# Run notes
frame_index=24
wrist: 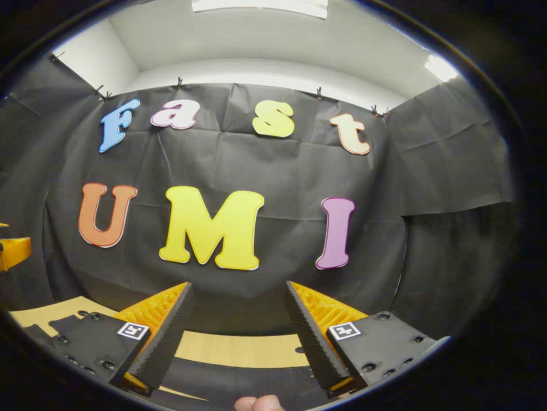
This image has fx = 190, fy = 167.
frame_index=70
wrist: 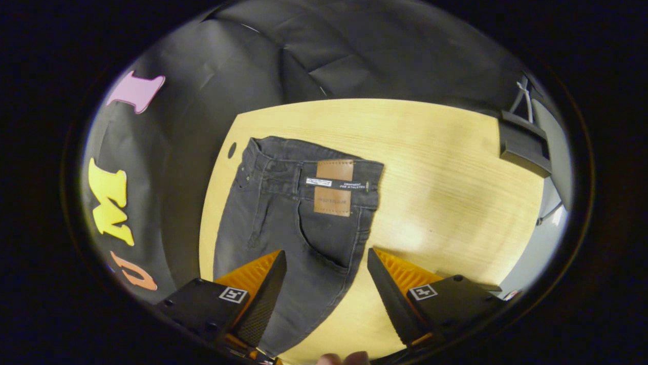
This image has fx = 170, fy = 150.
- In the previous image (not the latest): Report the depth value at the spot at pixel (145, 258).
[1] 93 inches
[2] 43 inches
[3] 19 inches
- 3
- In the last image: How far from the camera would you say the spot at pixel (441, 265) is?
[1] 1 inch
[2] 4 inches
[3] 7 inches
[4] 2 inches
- 2
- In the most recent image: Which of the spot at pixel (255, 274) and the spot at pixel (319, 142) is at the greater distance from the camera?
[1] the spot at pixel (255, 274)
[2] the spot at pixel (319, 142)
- 2
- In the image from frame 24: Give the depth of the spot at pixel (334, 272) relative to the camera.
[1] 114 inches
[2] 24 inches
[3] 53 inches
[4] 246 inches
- 2
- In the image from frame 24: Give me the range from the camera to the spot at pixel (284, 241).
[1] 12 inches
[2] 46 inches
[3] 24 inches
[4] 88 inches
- 3
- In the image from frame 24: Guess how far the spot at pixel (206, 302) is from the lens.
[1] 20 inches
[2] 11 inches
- 1
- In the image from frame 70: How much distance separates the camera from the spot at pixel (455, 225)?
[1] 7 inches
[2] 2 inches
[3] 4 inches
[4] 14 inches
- 3
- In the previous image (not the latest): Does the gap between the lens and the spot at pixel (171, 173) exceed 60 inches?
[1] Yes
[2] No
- 2
